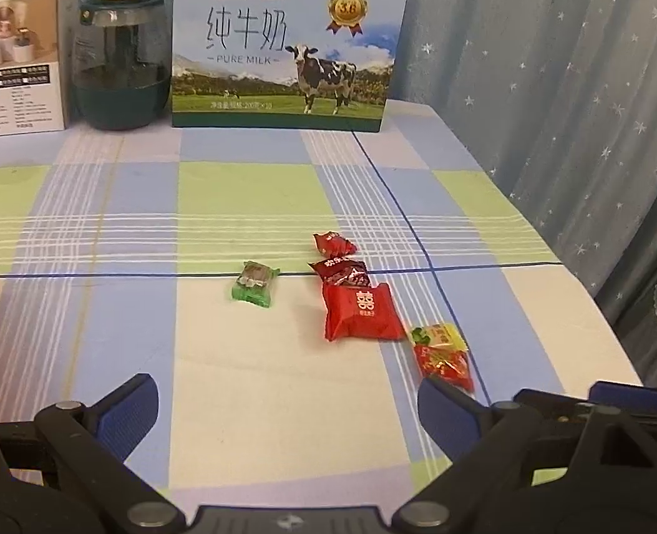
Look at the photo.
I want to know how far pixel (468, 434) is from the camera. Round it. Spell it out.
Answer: Ten centimetres.
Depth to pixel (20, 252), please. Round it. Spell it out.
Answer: Thirty-four centimetres.
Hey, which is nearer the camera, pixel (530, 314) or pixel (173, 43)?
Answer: Pixel (530, 314).
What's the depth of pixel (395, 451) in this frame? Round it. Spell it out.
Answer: Twenty-eight centimetres.
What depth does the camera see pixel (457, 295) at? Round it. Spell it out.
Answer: Forty centimetres.
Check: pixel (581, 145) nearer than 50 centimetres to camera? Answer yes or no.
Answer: No.
